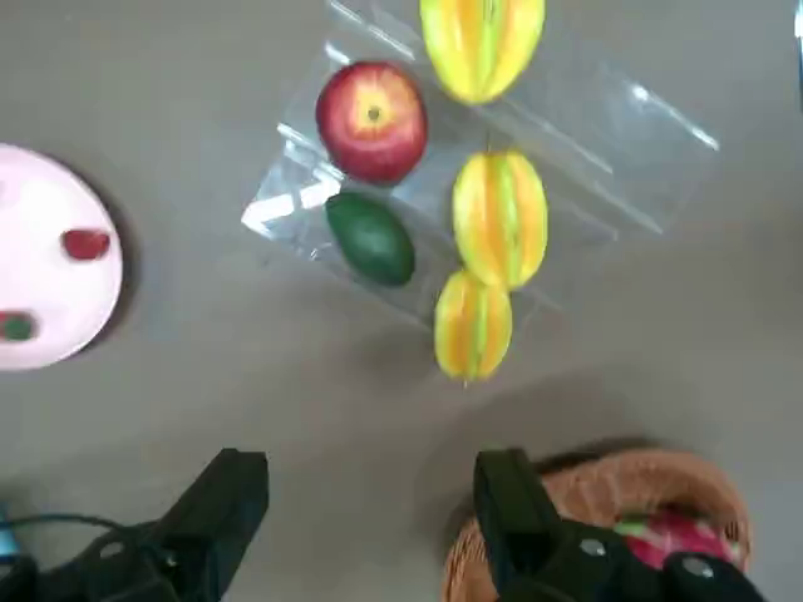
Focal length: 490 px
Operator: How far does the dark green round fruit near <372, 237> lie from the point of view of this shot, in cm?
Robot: 40.3cm.
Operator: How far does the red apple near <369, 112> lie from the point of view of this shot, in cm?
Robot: 31.2cm.
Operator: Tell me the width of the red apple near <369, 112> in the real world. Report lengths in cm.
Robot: 7.1cm.
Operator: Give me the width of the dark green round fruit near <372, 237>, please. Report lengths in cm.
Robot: 5.4cm.
